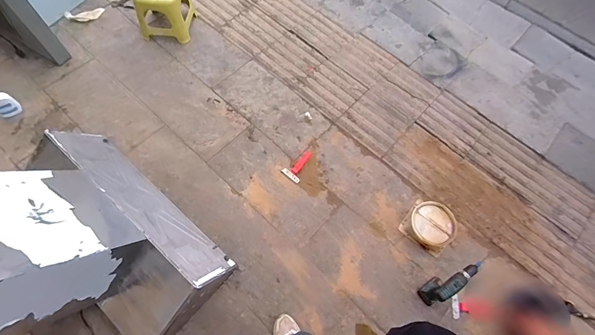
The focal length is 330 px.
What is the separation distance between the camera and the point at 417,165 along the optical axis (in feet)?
5.258

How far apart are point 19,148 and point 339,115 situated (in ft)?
4.910

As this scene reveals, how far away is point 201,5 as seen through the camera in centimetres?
198.5

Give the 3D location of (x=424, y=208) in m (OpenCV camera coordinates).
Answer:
(0.558, 0.181, 1.441)

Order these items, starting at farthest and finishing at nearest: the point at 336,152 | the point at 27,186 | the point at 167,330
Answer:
1. the point at 336,152
2. the point at 167,330
3. the point at 27,186

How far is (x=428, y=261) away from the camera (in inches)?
54.66

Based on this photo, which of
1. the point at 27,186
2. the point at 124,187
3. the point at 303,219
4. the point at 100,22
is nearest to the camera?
the point at 27,186

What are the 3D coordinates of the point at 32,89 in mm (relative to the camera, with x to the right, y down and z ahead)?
(-1308, -385, 1618)

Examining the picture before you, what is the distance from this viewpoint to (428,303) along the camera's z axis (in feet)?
4.328

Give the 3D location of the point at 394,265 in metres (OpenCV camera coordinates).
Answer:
(0.410, 0.413, 1.375)

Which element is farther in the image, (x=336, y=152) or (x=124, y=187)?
(x=336, y=152)

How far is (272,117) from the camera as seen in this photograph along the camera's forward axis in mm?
1640

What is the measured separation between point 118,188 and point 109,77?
28.99 inches

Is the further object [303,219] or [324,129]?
[324,129]

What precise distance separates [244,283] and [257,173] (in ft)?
1.577

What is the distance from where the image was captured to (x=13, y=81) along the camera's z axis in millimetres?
1624

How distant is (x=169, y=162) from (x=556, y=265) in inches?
71.23

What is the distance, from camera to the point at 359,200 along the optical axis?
4.904 ft

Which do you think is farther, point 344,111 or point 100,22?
point 100,22

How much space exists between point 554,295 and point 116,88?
222.6cm

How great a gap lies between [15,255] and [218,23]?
62.28 inches

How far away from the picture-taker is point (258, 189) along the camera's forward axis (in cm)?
147.2

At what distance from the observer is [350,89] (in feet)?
5.731
